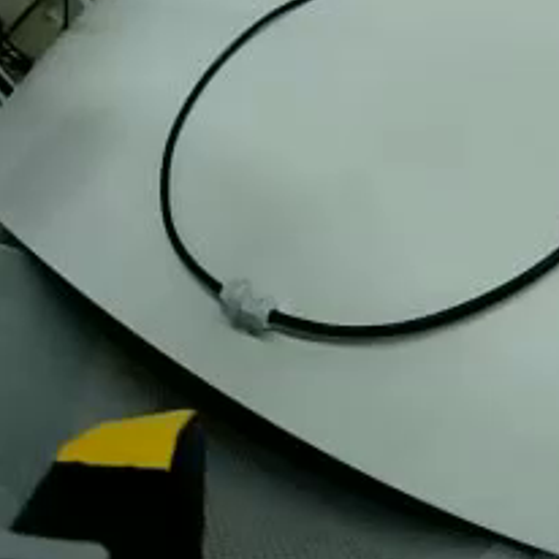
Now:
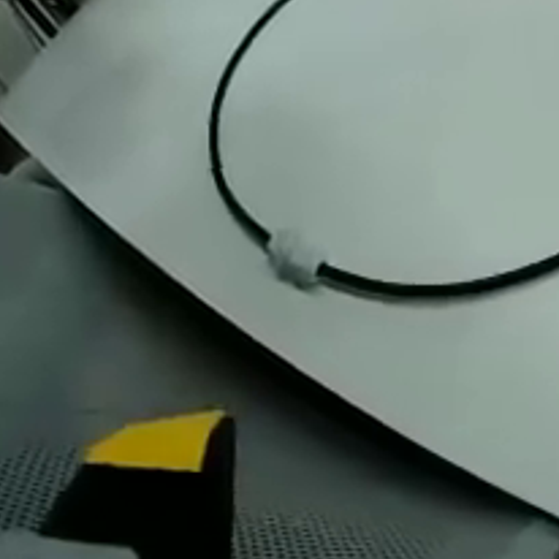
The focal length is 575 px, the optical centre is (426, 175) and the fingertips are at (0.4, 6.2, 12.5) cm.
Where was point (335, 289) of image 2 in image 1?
[287, 334]
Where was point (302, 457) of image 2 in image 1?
[263, 499]
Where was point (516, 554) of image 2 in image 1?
out of view
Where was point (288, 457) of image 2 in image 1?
[250, 499]
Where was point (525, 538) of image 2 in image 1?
out of view
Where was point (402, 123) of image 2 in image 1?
[348, 169]
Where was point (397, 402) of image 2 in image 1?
[356, 441]
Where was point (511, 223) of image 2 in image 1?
[457, 256]
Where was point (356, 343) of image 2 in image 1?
[311, 386]
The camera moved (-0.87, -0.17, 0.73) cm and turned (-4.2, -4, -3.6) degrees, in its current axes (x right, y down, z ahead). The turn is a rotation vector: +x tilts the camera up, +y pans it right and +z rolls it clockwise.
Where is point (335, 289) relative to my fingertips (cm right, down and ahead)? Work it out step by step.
Match in image 1: (287, 334)
Lens distortion: too large to triangulate
Depth by eye: about 29.2 cm
Right of the camera: about -4.8 cm
Down from the camera: about 5.9 cm
From the fingertips = (right, down, depth) - fingertips = (-4.8, 5.9, 29.2) - (0.4, 6.2, 12.5) = (-5.2, -0.3, 16.7) cm
Would closing now pinch that exact spot? no
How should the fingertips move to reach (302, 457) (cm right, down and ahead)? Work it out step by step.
Match in image 1: (263, 499)
Lens distortion: too large to triangulate
Depth by eye: about 24.1 cm
Right of the camera: about -5.8 cm
Down from the camera: about 13.1 cm
From the fingertips = (right, down, depth) - fingertips = (-5.8, 13.1, 24.1) - (0.4, 6.2, 12.5) = (-6.2, 6.9, 11.6) cm
Would closing now pinch that exact spot? no
